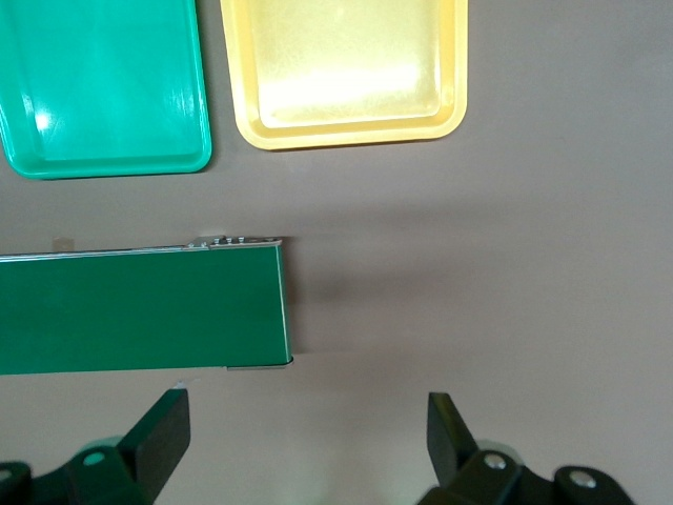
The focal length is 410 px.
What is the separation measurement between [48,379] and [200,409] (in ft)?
0.745

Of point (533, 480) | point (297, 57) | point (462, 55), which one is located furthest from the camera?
point (297, 57)

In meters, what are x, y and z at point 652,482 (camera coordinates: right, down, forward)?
(0.475, 0.346, 0.614)

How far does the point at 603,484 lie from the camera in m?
0.093

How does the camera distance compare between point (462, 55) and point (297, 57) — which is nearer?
point (462, 55)

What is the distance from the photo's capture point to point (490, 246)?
0.528 metres

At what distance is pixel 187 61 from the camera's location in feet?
1.566

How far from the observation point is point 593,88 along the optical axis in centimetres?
47.7

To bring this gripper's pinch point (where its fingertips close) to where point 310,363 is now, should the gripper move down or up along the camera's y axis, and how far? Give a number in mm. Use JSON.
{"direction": "down", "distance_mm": 95}

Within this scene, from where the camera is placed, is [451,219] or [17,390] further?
[17,390]

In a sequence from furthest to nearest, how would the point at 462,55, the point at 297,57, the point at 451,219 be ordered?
1. the point at 451,219
2. the point at 297,57
3. the point at 462,55

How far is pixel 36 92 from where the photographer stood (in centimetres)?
49.1

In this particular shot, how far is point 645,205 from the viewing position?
1.672 feet

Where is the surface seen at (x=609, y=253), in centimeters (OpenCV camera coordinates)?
(35.2, -0.2, 52.6)

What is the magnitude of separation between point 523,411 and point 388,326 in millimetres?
241

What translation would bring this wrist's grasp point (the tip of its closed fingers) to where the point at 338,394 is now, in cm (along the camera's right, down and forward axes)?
(0.9, 14.3, 42.6)

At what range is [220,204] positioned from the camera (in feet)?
1.715

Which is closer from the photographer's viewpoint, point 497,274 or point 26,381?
point 497,274

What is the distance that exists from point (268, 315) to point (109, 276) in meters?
0.192

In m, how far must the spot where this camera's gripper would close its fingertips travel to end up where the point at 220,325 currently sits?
0.355

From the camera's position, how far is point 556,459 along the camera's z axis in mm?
609

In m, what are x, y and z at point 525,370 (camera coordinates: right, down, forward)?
(0.263, 0.165, 0.573)

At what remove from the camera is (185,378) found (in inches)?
23.19

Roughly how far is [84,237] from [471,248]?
20.16 inches

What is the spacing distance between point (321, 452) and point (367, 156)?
0.443 m

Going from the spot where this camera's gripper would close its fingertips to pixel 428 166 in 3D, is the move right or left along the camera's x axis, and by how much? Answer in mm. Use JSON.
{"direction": "right", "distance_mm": 121}

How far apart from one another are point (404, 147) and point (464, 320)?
0.806 ft
